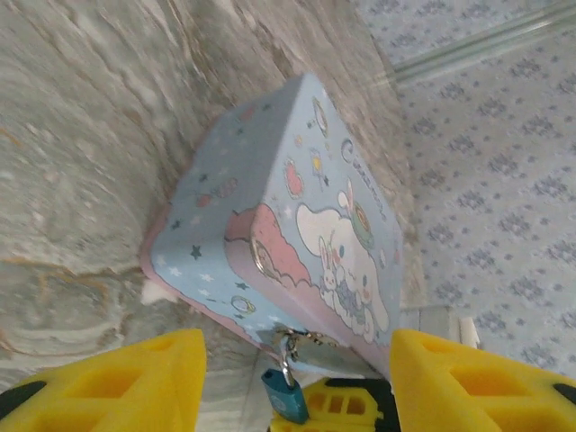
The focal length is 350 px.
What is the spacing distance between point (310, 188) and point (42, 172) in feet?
0.38

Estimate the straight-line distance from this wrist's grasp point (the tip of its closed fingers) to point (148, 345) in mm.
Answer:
37

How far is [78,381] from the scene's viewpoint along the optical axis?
0.07m

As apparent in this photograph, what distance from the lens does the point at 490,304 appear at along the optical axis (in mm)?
652

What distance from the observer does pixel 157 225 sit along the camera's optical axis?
18.4 cm

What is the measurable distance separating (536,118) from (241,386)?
705mm

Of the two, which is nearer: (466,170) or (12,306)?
(12,306)

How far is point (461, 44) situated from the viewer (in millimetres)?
704

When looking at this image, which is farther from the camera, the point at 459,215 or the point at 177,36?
the point at 459,215

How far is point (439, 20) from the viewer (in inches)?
25.34

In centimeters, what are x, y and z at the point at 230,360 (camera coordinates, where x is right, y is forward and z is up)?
(-3.8, 21.6, -8.9)

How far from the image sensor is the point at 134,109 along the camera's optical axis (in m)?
0.19

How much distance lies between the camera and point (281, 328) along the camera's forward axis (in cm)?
19.1

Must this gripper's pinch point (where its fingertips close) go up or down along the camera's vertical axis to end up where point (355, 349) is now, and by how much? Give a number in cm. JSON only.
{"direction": "down", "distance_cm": 3.8}

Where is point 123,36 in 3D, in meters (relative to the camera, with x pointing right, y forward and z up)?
(-0.090, 0.187, 0.097)

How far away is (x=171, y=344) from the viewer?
8.0 centimetres

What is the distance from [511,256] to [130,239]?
677mm

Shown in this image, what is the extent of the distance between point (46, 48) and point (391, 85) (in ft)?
2.12

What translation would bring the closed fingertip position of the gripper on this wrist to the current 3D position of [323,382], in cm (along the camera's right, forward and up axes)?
(1.7, 11.8, -6.5)

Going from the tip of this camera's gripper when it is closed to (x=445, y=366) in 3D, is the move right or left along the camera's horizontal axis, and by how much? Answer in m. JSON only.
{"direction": "right", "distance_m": 0.029}

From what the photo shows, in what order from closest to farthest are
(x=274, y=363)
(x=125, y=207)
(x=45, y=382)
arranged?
(x=45, y=382)
(x=125, y=207)
(x=274, y=363)

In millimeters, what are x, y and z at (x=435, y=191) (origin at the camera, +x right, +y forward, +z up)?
(296, 730, 52)

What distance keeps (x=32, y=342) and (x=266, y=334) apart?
11.1cm

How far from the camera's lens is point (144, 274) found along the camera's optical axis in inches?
6.94

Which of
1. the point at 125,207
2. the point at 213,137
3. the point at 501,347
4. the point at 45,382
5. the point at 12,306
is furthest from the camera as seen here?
the point at 501,347

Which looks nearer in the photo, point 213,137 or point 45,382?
point 45,382

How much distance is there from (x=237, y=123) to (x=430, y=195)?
0.61 metres
